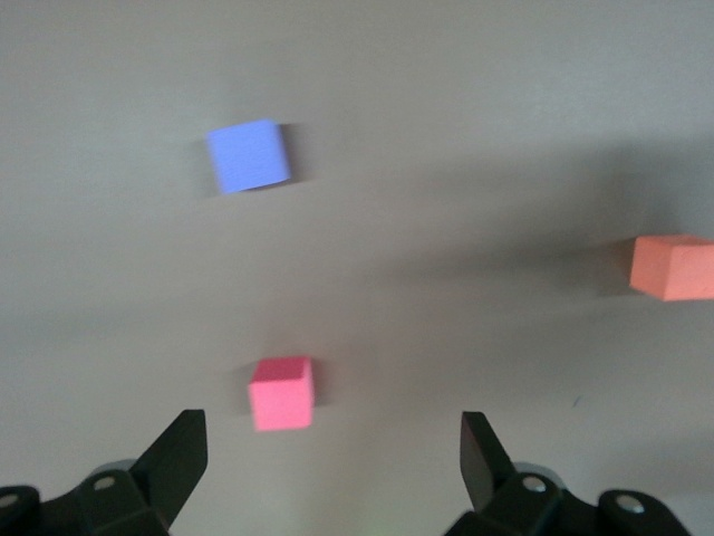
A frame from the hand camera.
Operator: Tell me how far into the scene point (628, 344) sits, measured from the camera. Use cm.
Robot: Depth: 55 centimeters.
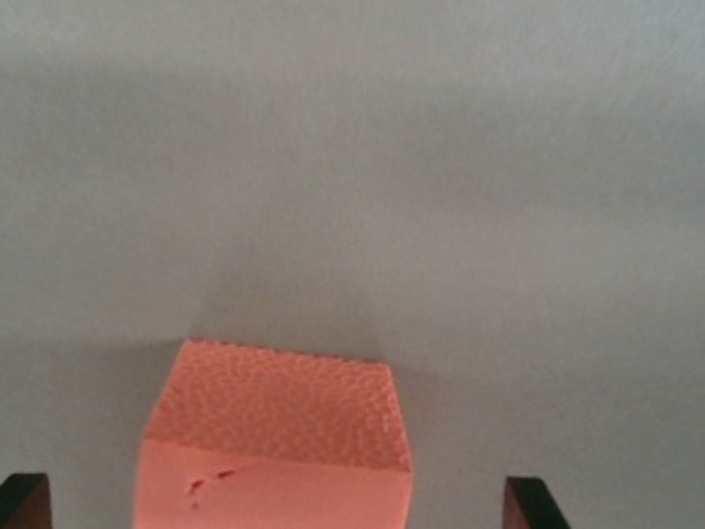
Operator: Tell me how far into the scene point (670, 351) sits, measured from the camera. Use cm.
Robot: Depth: 22 centimeters.
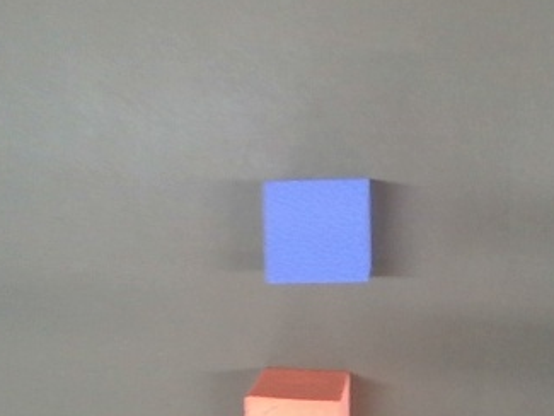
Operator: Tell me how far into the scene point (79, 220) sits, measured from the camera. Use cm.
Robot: Depth: 47 centimeters.
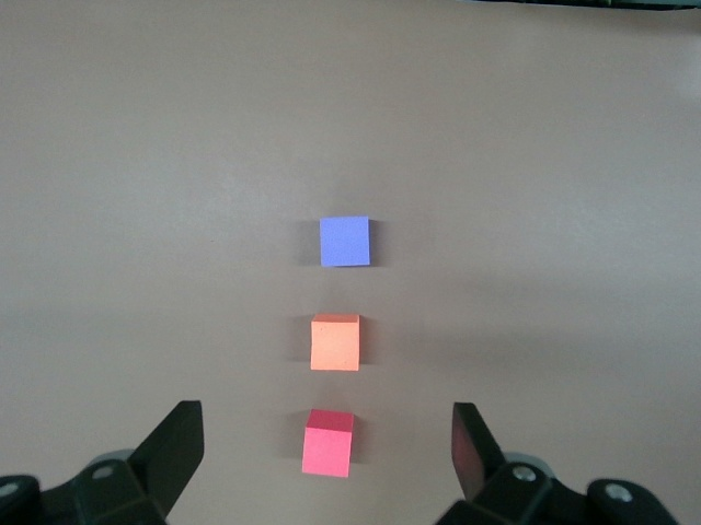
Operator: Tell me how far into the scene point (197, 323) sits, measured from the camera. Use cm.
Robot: Depth: 60 centimeters.
